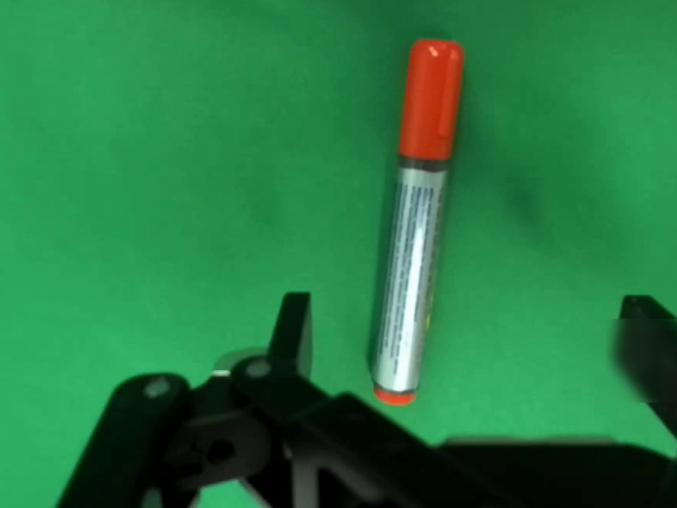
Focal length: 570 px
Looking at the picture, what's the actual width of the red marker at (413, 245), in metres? About 0.017 metres
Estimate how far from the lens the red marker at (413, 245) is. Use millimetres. About 196 millimetres
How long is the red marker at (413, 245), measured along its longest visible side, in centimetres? About 13.1 centimetres
